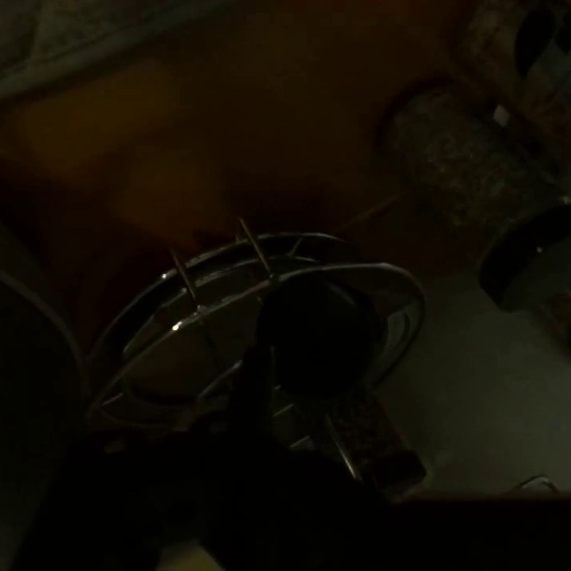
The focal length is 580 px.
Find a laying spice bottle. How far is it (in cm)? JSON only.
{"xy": [529, 236], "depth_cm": 19.3}
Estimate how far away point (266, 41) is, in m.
0.188
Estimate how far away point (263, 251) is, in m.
0.230
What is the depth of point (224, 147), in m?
0.215
